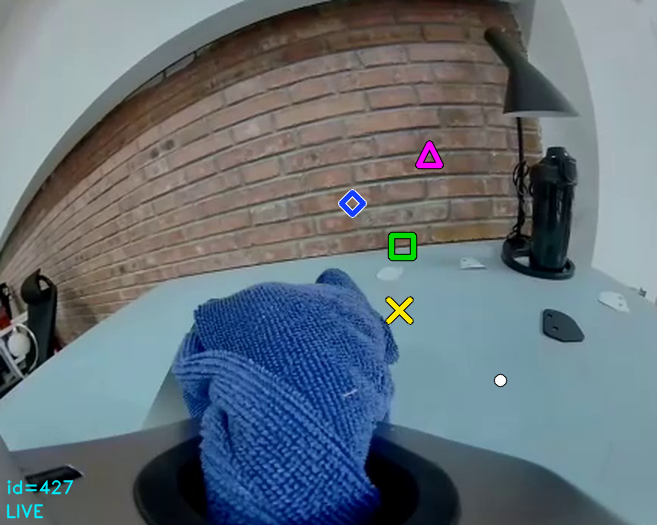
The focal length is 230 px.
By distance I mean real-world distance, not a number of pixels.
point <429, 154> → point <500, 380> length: 21in
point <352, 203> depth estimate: 24in
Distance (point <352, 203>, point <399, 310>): 14in
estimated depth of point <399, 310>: 13in
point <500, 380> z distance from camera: 7in
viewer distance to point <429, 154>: 21in
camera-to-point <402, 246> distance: 24in
